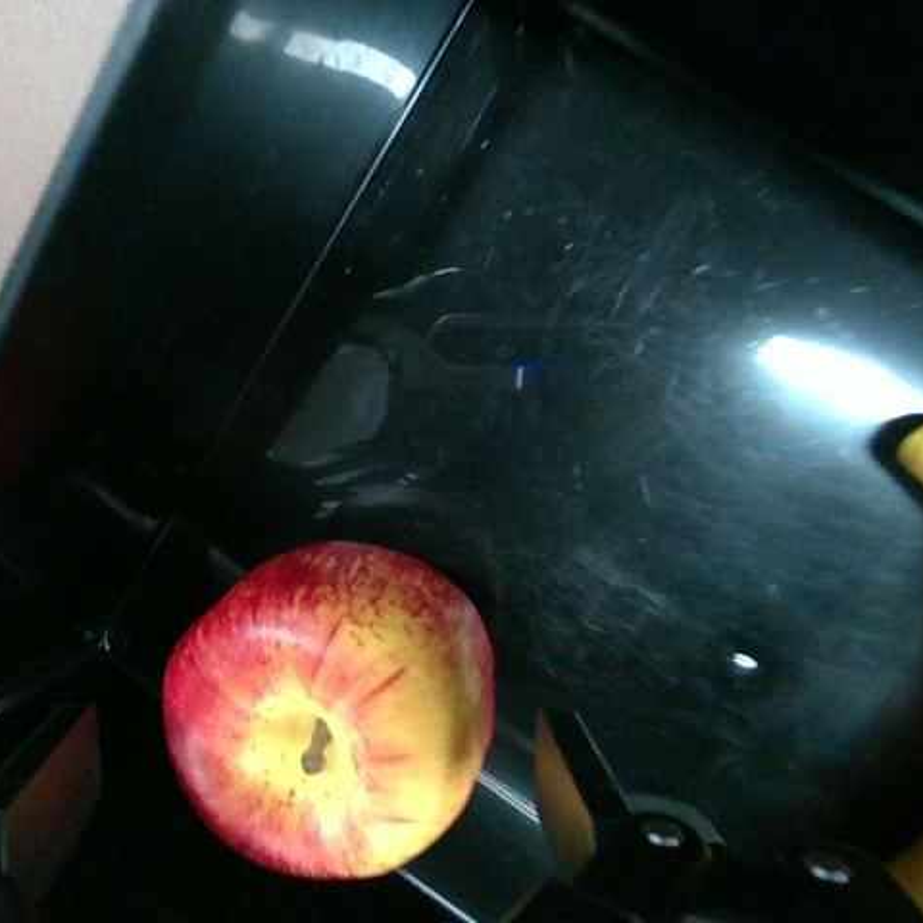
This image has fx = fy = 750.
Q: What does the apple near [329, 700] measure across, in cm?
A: Best guess: 6.9 centimetres.
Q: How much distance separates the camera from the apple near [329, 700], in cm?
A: Somewhere near 14.2 centimetres.
